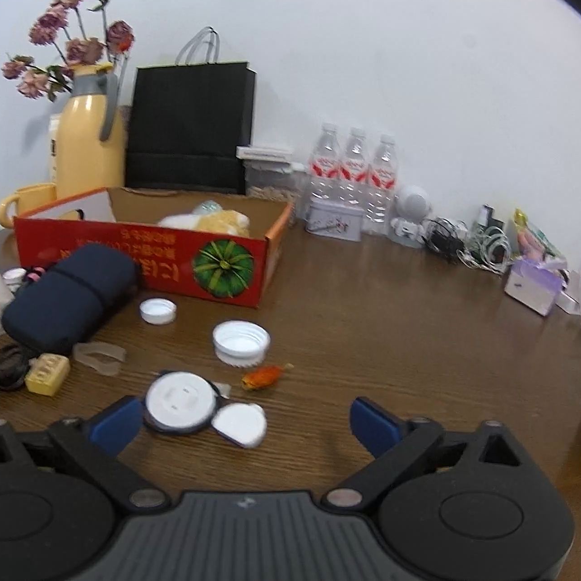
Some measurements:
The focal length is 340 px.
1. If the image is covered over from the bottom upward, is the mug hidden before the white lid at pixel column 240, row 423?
no
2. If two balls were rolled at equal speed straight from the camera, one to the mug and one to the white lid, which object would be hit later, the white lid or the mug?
the mug
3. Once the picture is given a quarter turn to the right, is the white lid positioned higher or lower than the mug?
lower
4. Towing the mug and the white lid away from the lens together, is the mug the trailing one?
no
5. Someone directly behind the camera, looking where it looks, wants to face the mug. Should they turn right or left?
left
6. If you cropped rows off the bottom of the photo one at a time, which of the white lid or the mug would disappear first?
the white lid
